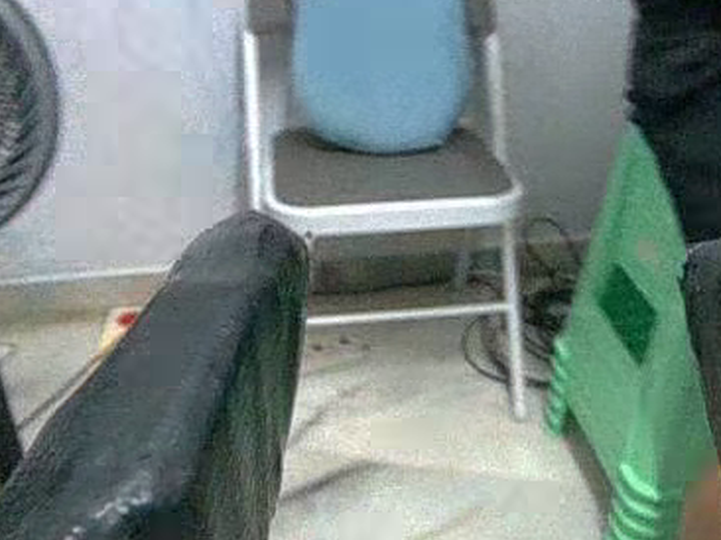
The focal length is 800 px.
1. Which one is closer up, the spot at column 259, row 95 or the green stool at column 639, row 347? Reply in plain English.
In the comparison between the spot at column 259, row 95 and the green stool at column 639, row 347, the closer to the camera is the green stool at column 639, row 347.
2. In this picture, how far from the camera is the spot at column 257, row 237? Reply in plain English.
The z-distance from the camera to the spot at column 257, row 237 is 3.5 inches.
3. Which is the more distant of the spot at column 497, row 308 and the spot at column 619, row 316? Reply in plain English.
Between the spot at column 497, row 308 and the spot at column 619, row 316, the object deeper in the scene is the spot at column 497, row 308.
4. Please determine how far apart the spot at column 497, row 308 and the spot at column 513, row 272 are. Reply in plain English.
A straight line from the spot at column 497, row 308 to the spot at column 513, row 272 would be 2.4 inches long.
5. Find the distance between the spot at column 491, row 428 and the green stool at column 639, row 347. Reply in plain English.
A straight line from the spot at column 491, row 428 to the green stool at column 639, row 347 would be 15.0 inches long.
